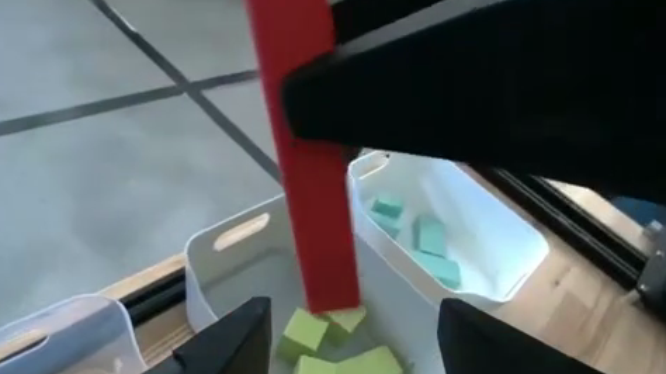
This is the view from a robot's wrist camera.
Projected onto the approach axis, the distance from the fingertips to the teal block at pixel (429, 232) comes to 15.8 inches.
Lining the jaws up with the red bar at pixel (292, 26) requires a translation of 0.6 inches to the left and 2.5 inches up.
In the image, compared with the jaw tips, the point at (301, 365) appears lower.
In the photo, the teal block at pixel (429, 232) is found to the right of the gripper.
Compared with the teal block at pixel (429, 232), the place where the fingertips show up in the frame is lower.
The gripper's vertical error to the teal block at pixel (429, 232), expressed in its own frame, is 4.5 inches down.
